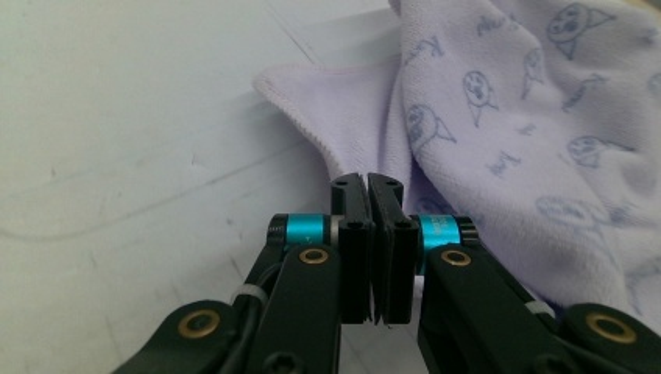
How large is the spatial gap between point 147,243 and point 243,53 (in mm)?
107

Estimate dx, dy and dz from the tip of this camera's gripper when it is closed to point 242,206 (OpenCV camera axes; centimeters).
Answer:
(-4.3, 0.0, 1.5)

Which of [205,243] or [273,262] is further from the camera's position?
[205,243]

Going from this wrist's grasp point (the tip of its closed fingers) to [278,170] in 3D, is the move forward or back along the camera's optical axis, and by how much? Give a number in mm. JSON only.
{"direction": "forward", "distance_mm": 26}

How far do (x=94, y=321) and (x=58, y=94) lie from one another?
97 mm

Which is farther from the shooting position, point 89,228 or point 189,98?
point 189,98

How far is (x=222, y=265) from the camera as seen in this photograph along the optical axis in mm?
115

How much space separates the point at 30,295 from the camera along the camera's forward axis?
0.327ft

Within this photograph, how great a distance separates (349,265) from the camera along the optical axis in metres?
0.078

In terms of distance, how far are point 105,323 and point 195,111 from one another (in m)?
0.088

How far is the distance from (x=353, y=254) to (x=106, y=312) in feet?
0.261

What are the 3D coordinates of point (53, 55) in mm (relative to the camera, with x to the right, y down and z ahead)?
(-123, -58, 149)

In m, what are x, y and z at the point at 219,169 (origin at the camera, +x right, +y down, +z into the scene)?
(-0.045, -0.007, 0.135)

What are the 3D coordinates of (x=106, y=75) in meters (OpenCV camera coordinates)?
(-0.099, -0.049, 0.149)

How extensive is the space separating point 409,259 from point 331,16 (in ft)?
0.588

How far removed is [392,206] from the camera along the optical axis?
0.084m

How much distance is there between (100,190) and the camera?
121 mm

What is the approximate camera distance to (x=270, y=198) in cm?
13.3

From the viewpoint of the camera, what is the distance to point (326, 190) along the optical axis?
0.439ft

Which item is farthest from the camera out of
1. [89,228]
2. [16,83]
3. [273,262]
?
[16,83]

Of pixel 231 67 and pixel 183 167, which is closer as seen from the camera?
pixel 183 167

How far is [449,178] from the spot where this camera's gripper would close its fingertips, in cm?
3.4

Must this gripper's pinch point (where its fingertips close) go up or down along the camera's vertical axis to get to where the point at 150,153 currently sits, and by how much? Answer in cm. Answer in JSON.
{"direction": "up", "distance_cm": 2.1}

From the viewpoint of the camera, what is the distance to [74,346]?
0.312 feet

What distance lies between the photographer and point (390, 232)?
7.5 centimetres

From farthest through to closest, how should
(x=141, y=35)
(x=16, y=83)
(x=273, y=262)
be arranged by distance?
1. (x=141, y=35)
2. (x=16, y=83)
3. (x=273, y=262)

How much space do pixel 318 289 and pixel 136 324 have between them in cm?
7.3
